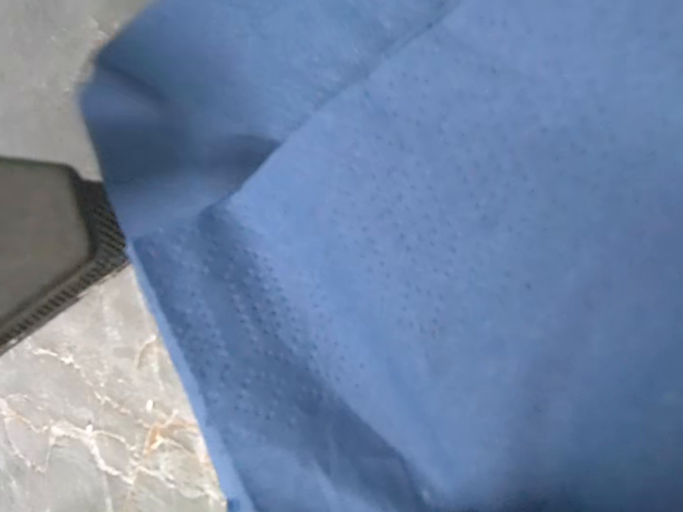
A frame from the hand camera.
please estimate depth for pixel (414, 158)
88 millimetres
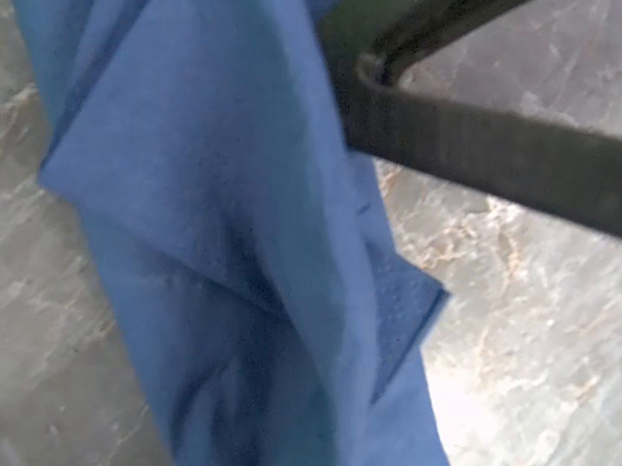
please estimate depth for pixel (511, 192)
68 millimetres
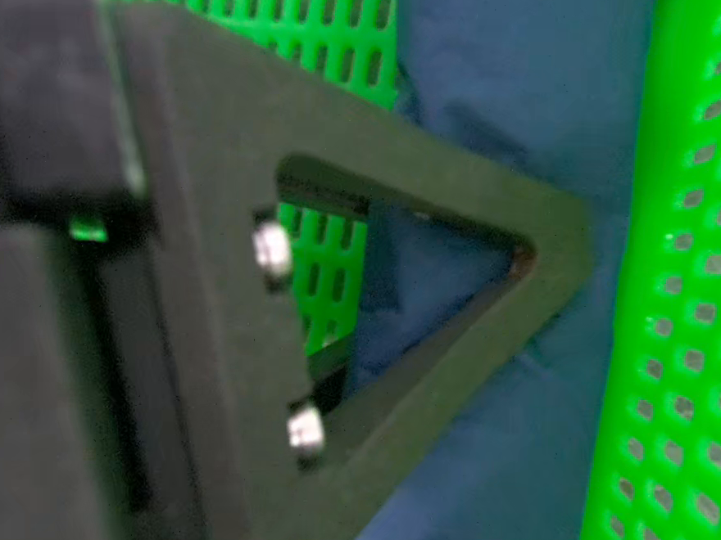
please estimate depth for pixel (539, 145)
107 millimetres
